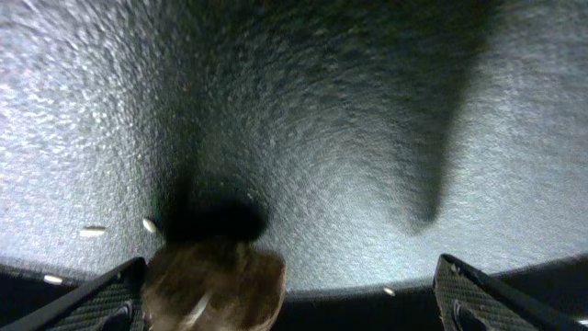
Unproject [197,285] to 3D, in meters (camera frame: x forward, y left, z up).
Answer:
(0.078, 0.025, -0.031)

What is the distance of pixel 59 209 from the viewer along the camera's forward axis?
3.39 inches

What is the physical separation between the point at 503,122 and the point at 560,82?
0.011 metres

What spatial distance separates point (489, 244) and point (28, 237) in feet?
0.520

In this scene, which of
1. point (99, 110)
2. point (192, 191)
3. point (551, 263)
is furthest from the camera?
point (551, 263)

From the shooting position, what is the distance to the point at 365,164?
0.073 m

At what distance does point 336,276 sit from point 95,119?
0.105m

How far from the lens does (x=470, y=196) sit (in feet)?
0.275

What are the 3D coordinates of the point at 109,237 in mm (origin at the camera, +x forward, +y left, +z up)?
(99, 62, -24)

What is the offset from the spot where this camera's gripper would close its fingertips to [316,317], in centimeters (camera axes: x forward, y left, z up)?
(5.3, -1.2, -4.2)

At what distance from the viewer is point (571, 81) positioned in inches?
2.18

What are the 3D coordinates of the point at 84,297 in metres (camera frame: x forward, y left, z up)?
(0.067, 0.048, -0.030)

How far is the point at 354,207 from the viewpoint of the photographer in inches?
3.43

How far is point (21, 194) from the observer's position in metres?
0.080

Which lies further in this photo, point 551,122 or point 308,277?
point 308,277

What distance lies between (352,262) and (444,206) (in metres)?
0.044

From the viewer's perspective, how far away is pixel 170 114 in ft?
0.199

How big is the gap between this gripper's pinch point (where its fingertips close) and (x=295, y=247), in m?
0.012

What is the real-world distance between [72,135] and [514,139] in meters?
0.098

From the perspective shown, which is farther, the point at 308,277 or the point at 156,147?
the point at 308,277

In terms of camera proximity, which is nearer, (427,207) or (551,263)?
(427,207)

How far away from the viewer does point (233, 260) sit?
0.083 meters

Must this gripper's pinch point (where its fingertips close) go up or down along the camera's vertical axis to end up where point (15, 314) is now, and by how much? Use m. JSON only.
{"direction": "down", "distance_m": 0.022}

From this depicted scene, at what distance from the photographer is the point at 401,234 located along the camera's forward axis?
10.0 centimetres

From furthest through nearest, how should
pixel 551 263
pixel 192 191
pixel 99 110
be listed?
pixel 551 263, pixel 192 191, pixel 99 110

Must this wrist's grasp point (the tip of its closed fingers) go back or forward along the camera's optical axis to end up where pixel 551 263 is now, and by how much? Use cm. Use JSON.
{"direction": "forward", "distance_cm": 2.4}

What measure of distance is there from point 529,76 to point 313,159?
4.5cm
